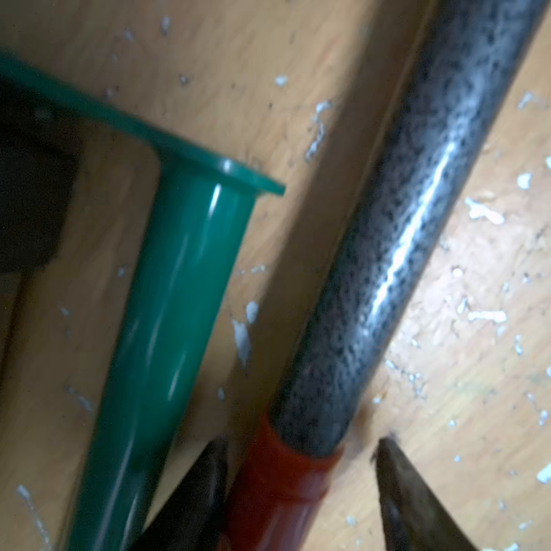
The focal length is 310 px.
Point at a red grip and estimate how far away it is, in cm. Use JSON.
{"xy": [280, 488], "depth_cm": 7.6}
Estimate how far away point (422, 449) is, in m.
0.106
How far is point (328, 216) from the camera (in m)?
0.088
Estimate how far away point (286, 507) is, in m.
0.077
